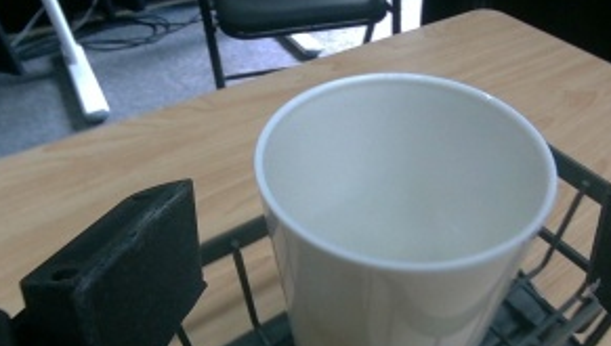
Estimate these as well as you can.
Give me the depth of the surface at (122, 292). In meters, please. No need to be exact. Tell me briefly. -> About 0.07 meters.
Okay, the surface at (328, 11) versus the white cup at (402, 244): which one's closer to the camera? Tell me briefly. -> The white cup at (402, 244), it seems.
Distance of the surface at (160, 250) from the lens in meters? No need to be exact. Tell me briefly. -> Around 0.08 meters.
Under 0.2 meters from the camera, the surface at (269, 101)? (yes/no) -> no
What is the distance between the camera and the surface at (187, 66) in meters? No need to be exact. Answer in a sentence. -> It's about 1.62 meters away.
how far away is the surface at (150, 40) from the camera in this shot
In meters, please. No need to be exact. Answer in a sentence. -> The surface at (150, 40) sits about 1.76 meters away.
Checking: how far is the white cup at (402, 244) from the surface at (160, 250) in meters? No need to be exact. Tell me briefly. -> Approximately 0.10 meters.
